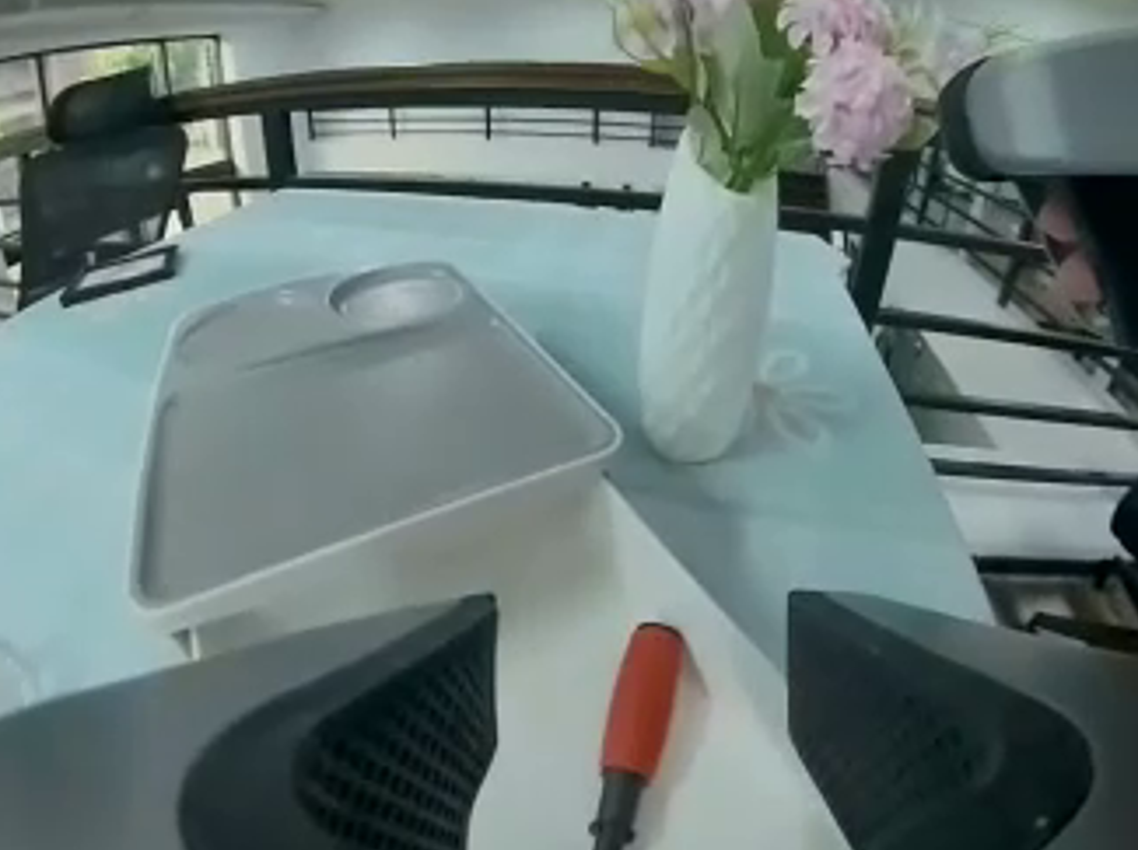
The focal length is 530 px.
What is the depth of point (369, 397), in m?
0.241
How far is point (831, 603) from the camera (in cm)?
8.5
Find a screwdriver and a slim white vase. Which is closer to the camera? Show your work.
Screwdriver: pixel (653, 662), depth ≈ 18.8 cm
Slim white vase: pixel (705, 302), depth ≈ 27.7 cm
Compare the depths: 18.8 < 27.7
Answer: screwdriver
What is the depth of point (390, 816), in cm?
5.6
